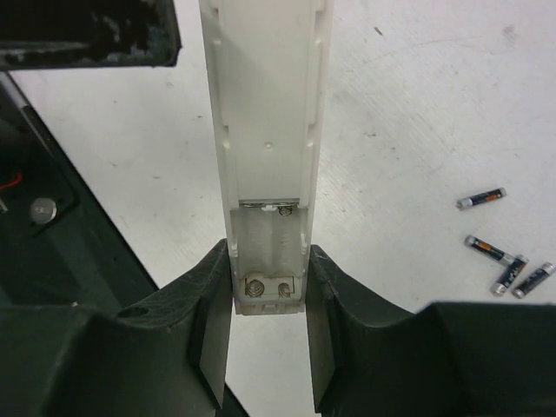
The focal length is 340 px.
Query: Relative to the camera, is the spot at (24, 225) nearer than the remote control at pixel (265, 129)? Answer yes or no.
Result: No.
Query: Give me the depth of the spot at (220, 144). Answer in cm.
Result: 9.2
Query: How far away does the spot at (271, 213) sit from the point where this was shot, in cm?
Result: 10.8
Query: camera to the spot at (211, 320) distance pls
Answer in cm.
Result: 9.0
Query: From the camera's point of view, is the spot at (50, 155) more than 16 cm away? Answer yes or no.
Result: Yes.
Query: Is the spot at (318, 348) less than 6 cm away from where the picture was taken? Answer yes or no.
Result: No.
